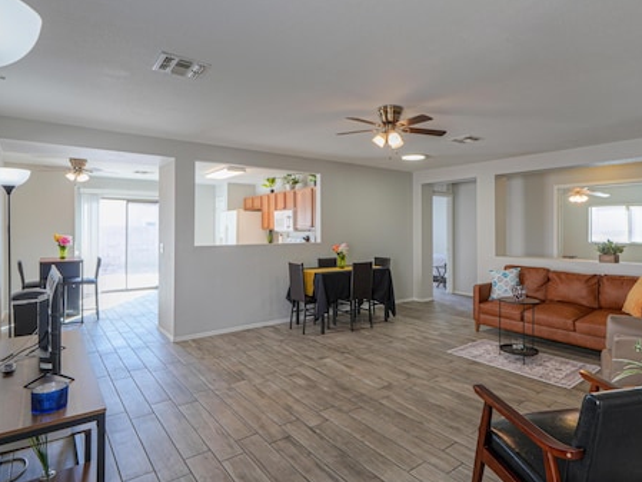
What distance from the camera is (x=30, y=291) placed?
4.31 meters

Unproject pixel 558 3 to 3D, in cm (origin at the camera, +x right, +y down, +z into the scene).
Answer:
(117, -117, 176)

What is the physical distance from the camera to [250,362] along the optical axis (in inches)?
169

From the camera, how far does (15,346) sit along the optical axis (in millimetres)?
2766

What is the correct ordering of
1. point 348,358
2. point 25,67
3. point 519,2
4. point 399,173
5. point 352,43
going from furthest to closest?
point 399,173 > point 348,358 > point 25,67 > point 352,43 > point 519,2

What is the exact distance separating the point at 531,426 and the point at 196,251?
14.9ft

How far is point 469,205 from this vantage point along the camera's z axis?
8.06 metres

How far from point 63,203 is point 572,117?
27.2 ft

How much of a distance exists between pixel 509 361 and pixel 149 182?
26.9ft

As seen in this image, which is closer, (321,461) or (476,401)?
(321,461)

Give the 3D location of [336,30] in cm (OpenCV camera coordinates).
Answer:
(10, -118, 214)

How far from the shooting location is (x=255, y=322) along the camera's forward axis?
5.75 m

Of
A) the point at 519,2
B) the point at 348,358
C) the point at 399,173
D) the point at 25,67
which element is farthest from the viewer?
the point at 399,173

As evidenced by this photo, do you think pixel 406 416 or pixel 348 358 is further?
pixel 348 358

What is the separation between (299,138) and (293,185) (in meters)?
2.51

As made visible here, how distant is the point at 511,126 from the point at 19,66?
4208 mm

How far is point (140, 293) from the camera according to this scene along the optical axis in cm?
889

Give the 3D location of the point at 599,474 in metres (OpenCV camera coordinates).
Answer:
(0.99, 0.83, 1.32)

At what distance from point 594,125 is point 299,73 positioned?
10.4 feet

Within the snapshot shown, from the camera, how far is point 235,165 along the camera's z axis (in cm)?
550

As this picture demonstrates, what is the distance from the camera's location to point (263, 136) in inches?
186

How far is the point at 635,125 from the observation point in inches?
146

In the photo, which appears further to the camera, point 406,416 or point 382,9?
point 406,416
